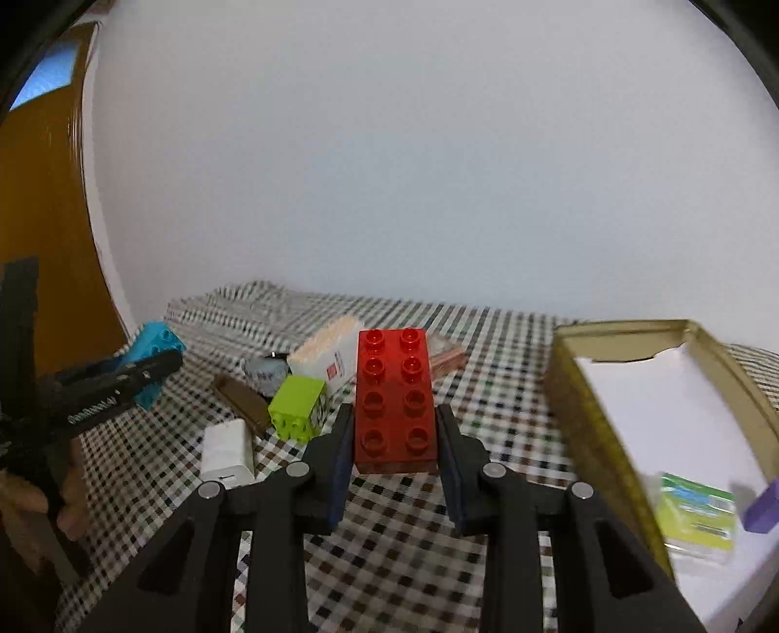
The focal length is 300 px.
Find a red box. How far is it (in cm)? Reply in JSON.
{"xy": [393, 400], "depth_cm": 11.3}
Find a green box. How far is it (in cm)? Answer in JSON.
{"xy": [298, 407], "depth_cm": 17.9}
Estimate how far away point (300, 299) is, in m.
0.41
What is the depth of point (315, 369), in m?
0.20
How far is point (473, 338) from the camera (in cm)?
28.8
